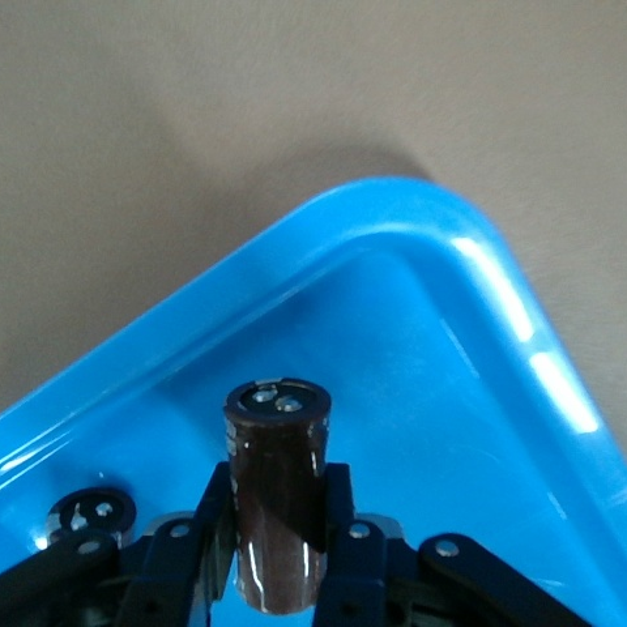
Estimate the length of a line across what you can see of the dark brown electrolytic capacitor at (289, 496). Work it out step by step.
Actual size ≈ 2.4 cm
Opposite edges: (235, 496), (323, 496)
Apparent size = 323 − 235 = 88 px
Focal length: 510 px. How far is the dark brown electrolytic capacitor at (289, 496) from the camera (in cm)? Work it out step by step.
Distance = focal length × actual size ÷ apparent size = 510 × 2.4 ÷ 88 = 13.9 cm
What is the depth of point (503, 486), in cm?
18.8
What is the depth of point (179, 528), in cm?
11.8
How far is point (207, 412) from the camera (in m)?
0.18
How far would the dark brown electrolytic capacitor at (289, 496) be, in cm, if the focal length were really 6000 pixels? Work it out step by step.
Distance = focal length × actual size ÷ apparent size = 6000 × 2.4 ÷ 88 = 163.6 cm
